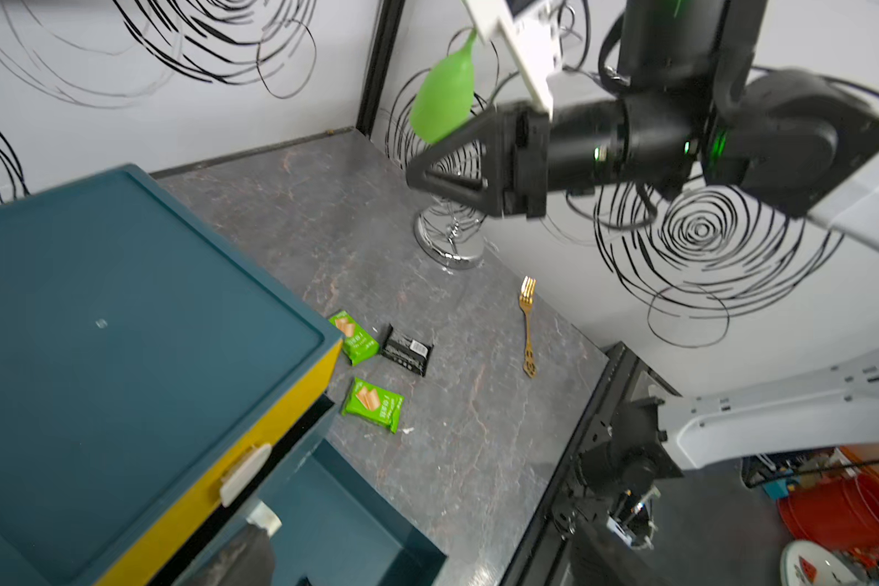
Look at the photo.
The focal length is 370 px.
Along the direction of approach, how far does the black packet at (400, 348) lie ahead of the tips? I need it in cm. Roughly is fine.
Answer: Roughly 40 cm.
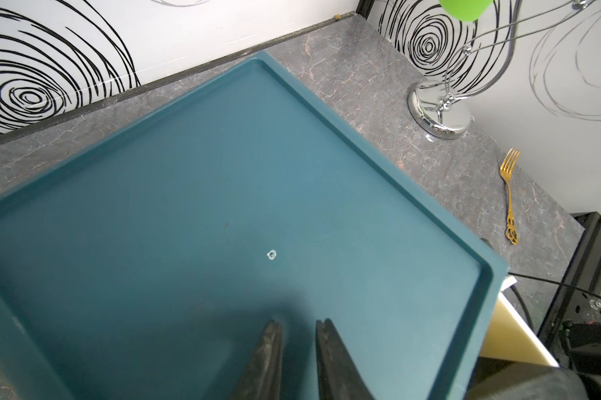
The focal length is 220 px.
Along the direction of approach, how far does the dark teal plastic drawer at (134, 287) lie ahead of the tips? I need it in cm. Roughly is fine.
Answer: Roughly 1 cm.
